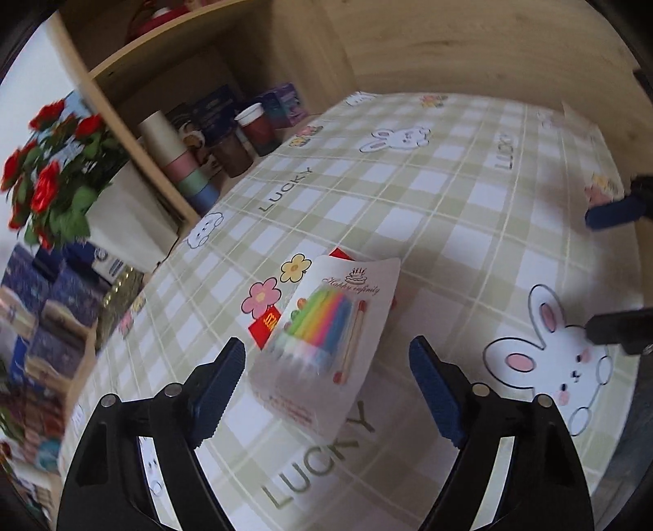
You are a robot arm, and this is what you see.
depth from camera for the spot at (306, 173)
Answer:
0.325m
depth from camera for the spot at (511, 357)
Answer:
0.111m
depth from camera for the spot at (374, 384)
Answer:
0.138m
depth from camera for the spot at (299, 77)
Answer:
0.489m
depth from camera for the spot at (229, 105)
Answer:
0.591m
